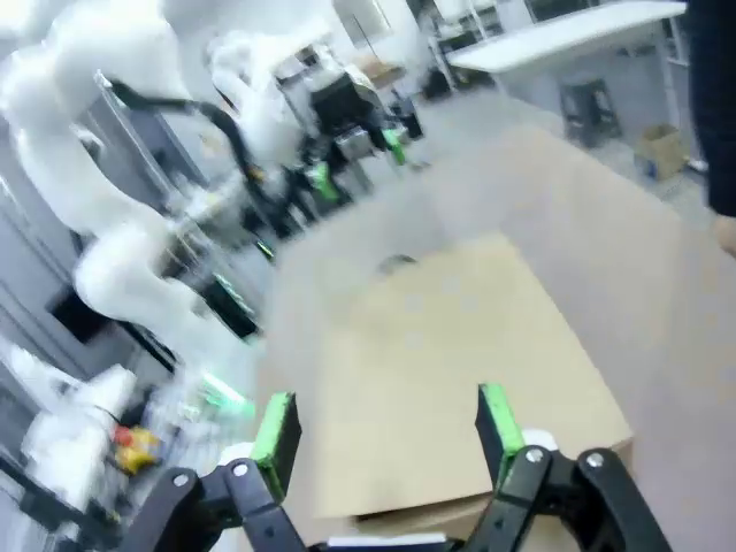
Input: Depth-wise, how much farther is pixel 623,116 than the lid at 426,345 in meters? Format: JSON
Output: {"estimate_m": 1.753}
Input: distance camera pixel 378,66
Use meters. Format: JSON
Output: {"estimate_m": 1.966}
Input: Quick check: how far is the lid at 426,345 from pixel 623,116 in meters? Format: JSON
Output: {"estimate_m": 2.563}
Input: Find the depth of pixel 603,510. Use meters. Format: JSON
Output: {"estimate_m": 0.076}
